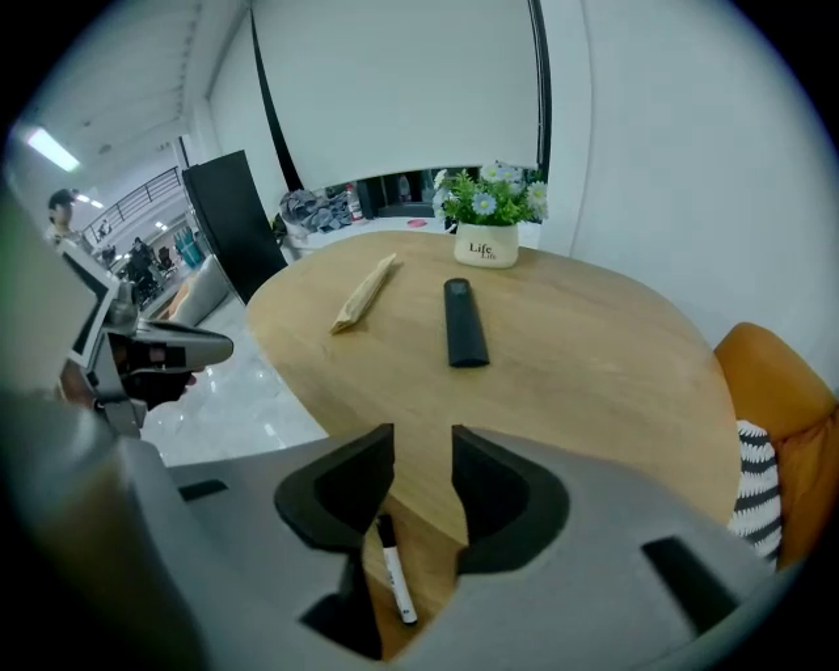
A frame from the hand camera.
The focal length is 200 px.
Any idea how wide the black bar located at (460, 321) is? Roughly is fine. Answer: 4 cm
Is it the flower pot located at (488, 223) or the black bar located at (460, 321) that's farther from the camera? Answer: The flower pot
